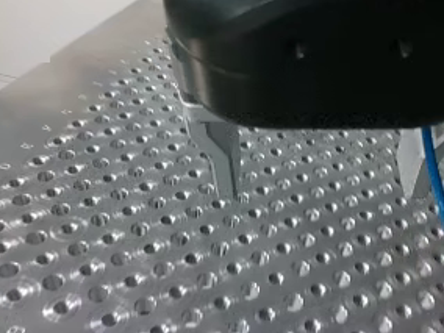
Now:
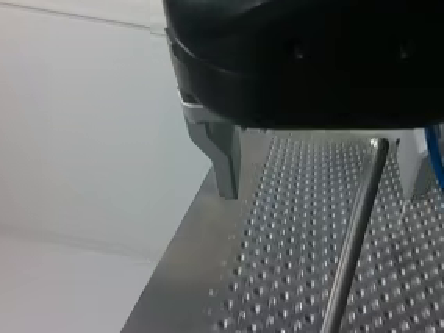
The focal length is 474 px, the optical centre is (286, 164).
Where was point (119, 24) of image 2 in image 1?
out of view
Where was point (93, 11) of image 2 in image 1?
out of view
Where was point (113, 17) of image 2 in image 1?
out of view
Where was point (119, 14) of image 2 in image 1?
out of view
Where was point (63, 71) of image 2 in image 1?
out of view
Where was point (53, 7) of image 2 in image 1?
out of view
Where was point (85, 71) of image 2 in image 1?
out of view
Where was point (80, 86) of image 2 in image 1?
out of view
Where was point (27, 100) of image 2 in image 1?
out of view
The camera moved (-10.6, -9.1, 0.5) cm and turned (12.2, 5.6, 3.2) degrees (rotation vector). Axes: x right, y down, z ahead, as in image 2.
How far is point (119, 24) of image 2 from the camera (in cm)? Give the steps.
In image 1: out of view, so can't triangulate
Estimated depth ≈ 115.9 cm
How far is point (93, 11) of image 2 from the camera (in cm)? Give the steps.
In image 1: out of view, so can't triangulate
Estimated depth ≈ 117.9 cm
